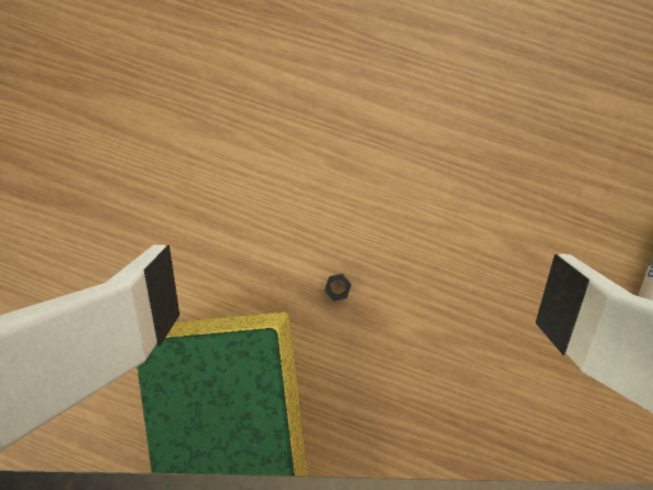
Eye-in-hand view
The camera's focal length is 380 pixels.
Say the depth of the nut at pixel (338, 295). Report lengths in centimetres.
20.7 cm, roughly.

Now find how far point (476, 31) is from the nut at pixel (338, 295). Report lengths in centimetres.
Close to 15.5 cm.

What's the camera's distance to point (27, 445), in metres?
About 0.229 m from the camera.

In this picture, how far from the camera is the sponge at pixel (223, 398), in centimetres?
17.8 cm.

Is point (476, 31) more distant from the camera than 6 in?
yes

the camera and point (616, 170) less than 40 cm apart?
yes

